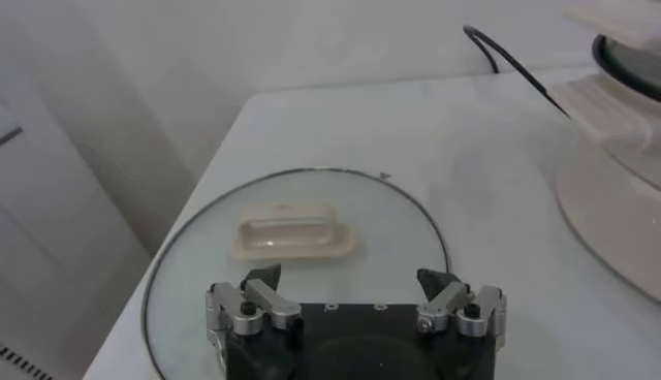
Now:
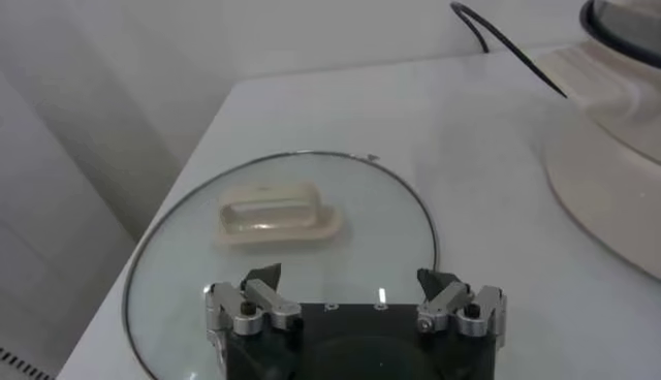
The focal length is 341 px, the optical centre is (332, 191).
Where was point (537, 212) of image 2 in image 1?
[548, 236]
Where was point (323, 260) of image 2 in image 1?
[338, 277]
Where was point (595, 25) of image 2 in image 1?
[609, 61]
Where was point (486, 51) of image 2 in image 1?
[496, 71]
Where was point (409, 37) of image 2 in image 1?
[421, 57]
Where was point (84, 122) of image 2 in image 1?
[100, 130]
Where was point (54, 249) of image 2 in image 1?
[67, 254]
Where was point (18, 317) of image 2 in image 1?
[30, 321]
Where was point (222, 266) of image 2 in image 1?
[238, 280]
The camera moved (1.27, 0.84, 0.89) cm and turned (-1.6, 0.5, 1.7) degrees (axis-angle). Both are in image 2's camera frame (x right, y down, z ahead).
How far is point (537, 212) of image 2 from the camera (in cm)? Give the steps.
Match in image 1: (548, 236)
Lens distortion: small
Corrected for the turn = (548, 236) rotated by (1.6, -0.5, -1.7) degrees = (544, 220)
Shift in y = 220 - 212 = 8 px, too small to triangulate
Depth ≈ 31.4 cm
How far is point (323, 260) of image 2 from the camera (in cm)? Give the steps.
Match in image 1: (338, 277)
Lens distortion: small
Corrected for the turn = (338, 277) rotated by (1.6, -0.5, -1.7) degrees = (337, 267)
Shift in x = 337 - 323 = 14 px
Pixels from centre = 337 - 332 = 5 px
Depth = (focal length × move right - pixels from centre × move ahead) / shift = (341 × 1.27 - 5 × 0.89) / 14 = (433.07 - 4.45) / 14 = 428.62 / 14 = 30.6 cm
